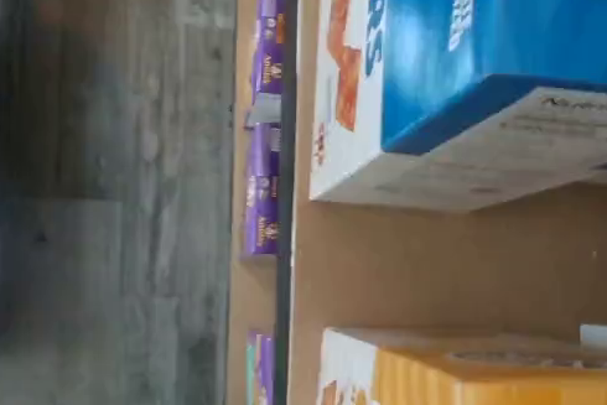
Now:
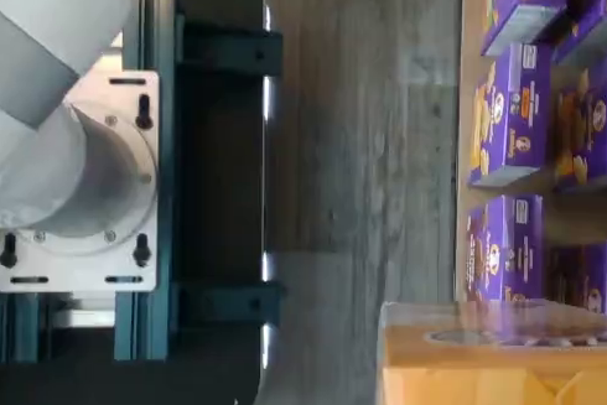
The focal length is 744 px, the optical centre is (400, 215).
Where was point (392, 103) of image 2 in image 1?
[167, 43]
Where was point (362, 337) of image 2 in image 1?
[133, 290]
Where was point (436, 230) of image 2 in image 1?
[217, 178]
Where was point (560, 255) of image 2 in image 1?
hidden
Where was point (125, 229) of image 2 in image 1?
out of view
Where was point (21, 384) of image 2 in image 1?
out of view
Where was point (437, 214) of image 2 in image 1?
[218, 161]
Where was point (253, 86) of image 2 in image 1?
out of view
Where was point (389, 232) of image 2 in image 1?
[165, 178]
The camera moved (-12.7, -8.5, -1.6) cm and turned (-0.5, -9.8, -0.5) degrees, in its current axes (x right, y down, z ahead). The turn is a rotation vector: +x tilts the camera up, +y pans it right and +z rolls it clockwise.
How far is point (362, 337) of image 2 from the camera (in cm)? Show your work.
Same point in image 1: (133, 290)
Lens distortion: small
Without the rotation = (133, 290) rotated by (0.5, 9.8, 0.5) degrees = (269, 279)
Disparity in x = 269 - 362 = -93 px
Pixels from centre = 269 - 400 = -131 px
Depth = (focal length · move right - pixels from centre · move ahead) / disparity = (744 · (-12.7) - (-131) · (-1.6)) / (-93) = (-9448.8 - 209.6) / (-93) = -9658.4 / (-93) = 103.9 cm
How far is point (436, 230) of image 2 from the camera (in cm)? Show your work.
Same point in image 1: (217, 178)
Lens distortion: small
Without the rotation = (217, 178) rotated by (0.5, 9.8, 0.5) degrees = (348, 172)
Disparity in x = 348 - 436 = -88 px
Pixels from centre = 348 - 400 = -52 px
Depth = (focal length · move right - pixels from centre · move ahead) / disparity = (744 · (-12.7) - (-52) · (-1.6)) / (-88) = (-9448.8 - 83.2) / (-88) = -9532 / (-88) = 108.3 cm
